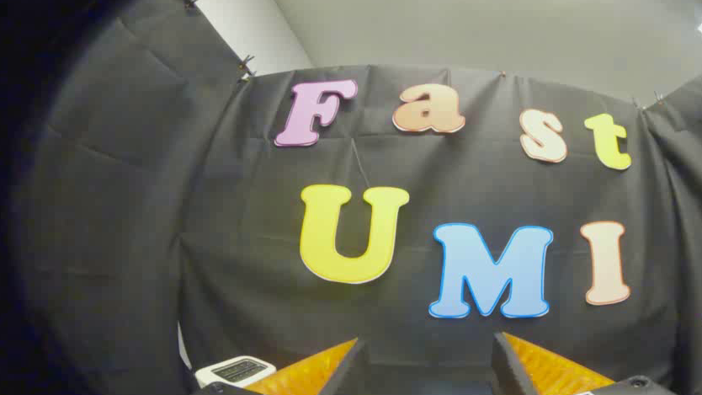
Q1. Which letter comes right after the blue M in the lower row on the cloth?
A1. The letter I is next to the blue M, on its right.

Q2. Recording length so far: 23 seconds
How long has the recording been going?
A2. The recording has been going for 23 seconds.

Q3. What distance separates point 637,114 from the camera?
A3. 0.495 m

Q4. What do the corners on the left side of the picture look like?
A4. Dark and shadowy

Q5. From this vantage point, how far off is the point seen at 234,370?
A5. 0.527 m

Q6. Compare the depth of point 295,101 and point 527,274; which is closer to the camera?
A6. point 527,274

Q7. From the camera's point of view, is point 538,229 or point 259,389 farther away?
A7. point 538,229

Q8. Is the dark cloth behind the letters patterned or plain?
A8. Plain, with some creases

